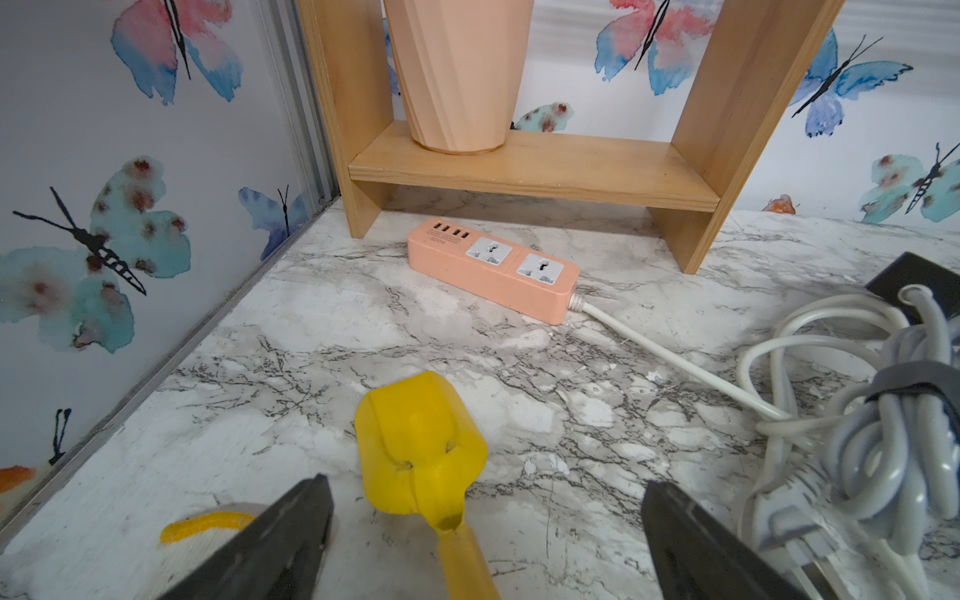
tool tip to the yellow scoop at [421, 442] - 9.3 centimetres
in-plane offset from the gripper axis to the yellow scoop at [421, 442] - 3.3 centimetres to the left, 5.4 centimetres down
